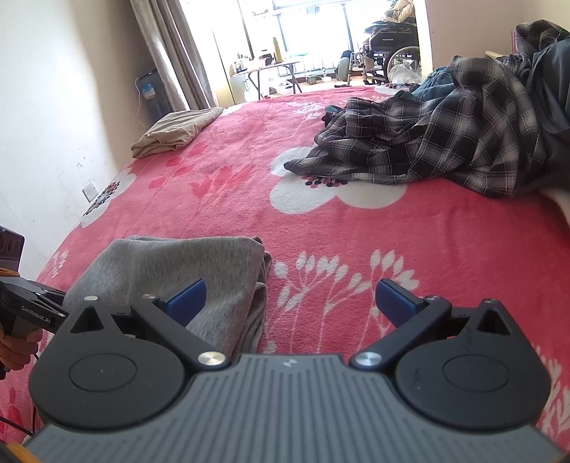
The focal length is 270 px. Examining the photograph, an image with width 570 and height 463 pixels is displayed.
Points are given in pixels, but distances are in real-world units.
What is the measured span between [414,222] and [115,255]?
34.5 centimetres

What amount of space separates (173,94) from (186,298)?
1.669 metres

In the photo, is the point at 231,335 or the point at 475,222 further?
the point at 475,222

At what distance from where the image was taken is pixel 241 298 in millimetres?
192

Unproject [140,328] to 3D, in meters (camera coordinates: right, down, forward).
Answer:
(-0.051, 0.037, 0.075)

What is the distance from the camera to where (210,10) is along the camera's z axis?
1.445 meters

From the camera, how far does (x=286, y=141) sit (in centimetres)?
53.4

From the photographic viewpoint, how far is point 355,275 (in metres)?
0.244

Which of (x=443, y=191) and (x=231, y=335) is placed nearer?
(x=231, y=335)

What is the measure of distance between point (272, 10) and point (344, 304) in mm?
3084

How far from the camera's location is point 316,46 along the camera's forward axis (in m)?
2.613

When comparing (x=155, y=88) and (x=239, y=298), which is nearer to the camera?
(x=239, y=298)

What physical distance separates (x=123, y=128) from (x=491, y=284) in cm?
173.6

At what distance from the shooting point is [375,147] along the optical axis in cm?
37.8

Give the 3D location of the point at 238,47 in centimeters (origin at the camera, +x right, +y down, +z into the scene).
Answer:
(-43.5, -145.4, 185.2)

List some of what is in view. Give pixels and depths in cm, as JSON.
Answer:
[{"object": "folded grey garment", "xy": [170, 263], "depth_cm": 22.8}, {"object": "plaid shirt", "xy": [427, 142], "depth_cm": 34.3}, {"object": "folded beige cloth", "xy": [175, 130], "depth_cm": 64.1}, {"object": "red flowered bed", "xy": [356, 232], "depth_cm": 29.0}]

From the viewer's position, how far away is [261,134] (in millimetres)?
597

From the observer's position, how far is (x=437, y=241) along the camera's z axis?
9.92 inches
